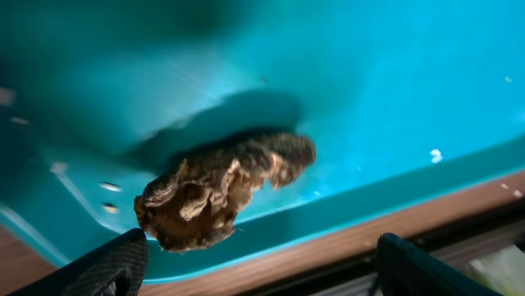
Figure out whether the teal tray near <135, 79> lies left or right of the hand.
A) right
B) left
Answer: B)
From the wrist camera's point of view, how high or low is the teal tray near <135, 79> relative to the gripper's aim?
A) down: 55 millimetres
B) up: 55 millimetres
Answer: B)
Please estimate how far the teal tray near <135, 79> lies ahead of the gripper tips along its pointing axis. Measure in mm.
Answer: 12 millimetres
